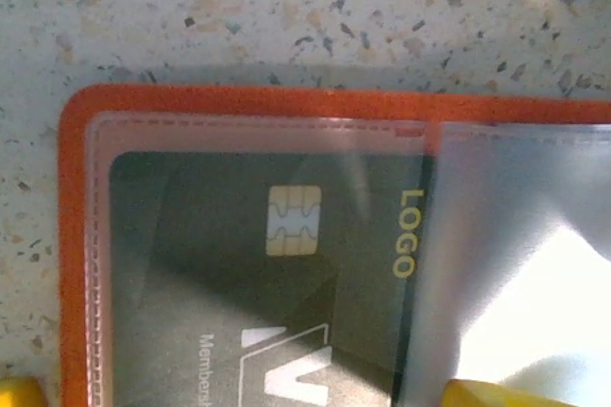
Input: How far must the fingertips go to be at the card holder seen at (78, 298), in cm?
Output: 3.4 cm
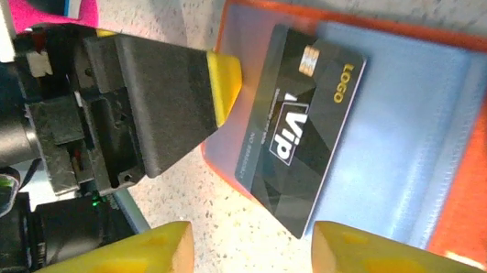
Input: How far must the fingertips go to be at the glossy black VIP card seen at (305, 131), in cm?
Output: 7.1 cm
